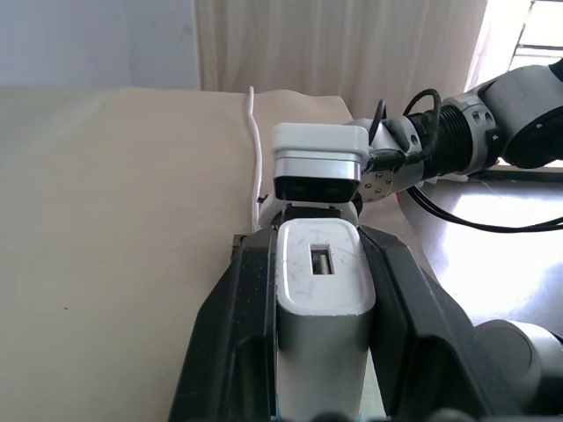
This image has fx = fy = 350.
depth of the white charger at (321, 281)
(Unit: inches) Leave out the unit.
3.0
I'm trying to figure out how much farther back point (274, 142) is than point (304, 344). Any idea? (Unit: inches) Leave out the unit.
3.2
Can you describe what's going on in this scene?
A dark gripper is holding a white block with rounded corners and a small opening in its top. Behind it, another robot arm with black cables reaches in from the right over a beige surface, where a thin white cord lies. A pale curtain hangs in the background, and bright light reflects off the floor on the right.
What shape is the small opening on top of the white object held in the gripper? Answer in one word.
Rectangular
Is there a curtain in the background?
Yes, there is.
Can you see whether point (208, 187) or point (453, 110) is farther from the camera?
point (208, 187)
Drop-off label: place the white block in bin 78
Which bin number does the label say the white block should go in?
Bin 78
From the camera, how far is point (348, 338)? (Unit: inches) Leave out the unit.
2.9
